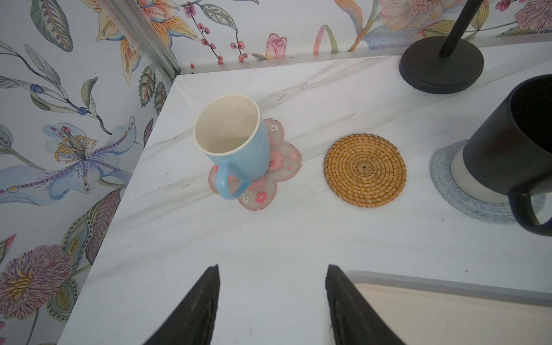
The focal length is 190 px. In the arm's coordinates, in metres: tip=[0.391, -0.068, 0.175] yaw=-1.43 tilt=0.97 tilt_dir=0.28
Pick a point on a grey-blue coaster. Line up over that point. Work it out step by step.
Grey-blue coaster: pixel (456, 191)
Where the gripper would land: (297, 278)
Gap right in the picture ≈ 0.202 m
Gap up in the picture ≈ 0.086 m
Picture right, in the arm's axes = (cos(yaw), sin(yaw)) = (cos(-1.43), sin(-1.43)) = (0.140, -0.990)
Picture up, in the arm's axes = (-sin(yaw), cos(yaw)) = (0.990, 0.140)
Move = gap right × picture right + gap up × picture up = 0.202 × (0.140, -0.990) + 0.086 × (0.990, 0.140) = (0.113, -0.188) m
Goal = tip + move = (0.391, -0.068) + (0.113, -0.188) = (0.504, -0.256) m
Distance to move = √(0.113² + (-0.188)²) = 0.219 m
Already lined up (within 0.02 m)? 0.219 ≥ 0.02, so no
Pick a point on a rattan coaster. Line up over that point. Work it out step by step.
Rattan coaster: pixel (364, 170)
Where the gripper would land: (297, 278)
Gap right in the picture ≈ 0.104 m
Gap up in the picture ≈ 0.125 m
Picture right, in the arm's axes = (cos(yaw), sin(yaw)) = (cos(-1.43), sin(-1.43)) = (0.140, -0.990)
Picture up, in the arm's axes = (-sin(yaw), cos(yaw)) = (0.990, 0.140)
Move = gap right × picture right + gap up × picture up = 0.104 × (0.140, -0.990) + 0.125 × (0.990, 0.140) = (0.138, -0.085) m
Goal = tip + move = (0.391, -0.068) + (0.138, -0.085) = (0.529, -0.153) m
Distance to move = √(0.138² + (-0.085)²) = 0.162 m
Already lined up (within 0.02 m)? 0.162 ≥ 0.02, so no
